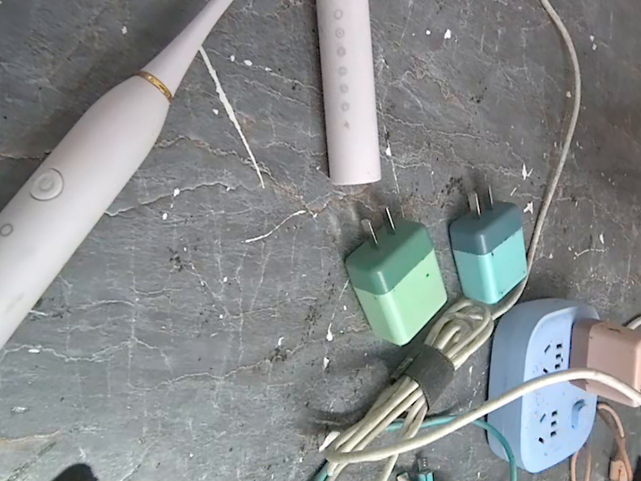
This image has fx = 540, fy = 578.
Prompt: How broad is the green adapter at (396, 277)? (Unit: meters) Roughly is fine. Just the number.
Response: 0.04

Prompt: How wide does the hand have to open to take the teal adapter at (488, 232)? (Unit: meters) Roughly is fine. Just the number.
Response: 0.04

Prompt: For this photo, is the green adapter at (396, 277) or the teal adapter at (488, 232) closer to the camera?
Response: green adapter

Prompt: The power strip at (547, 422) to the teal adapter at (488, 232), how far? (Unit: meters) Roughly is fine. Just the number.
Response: 0.13

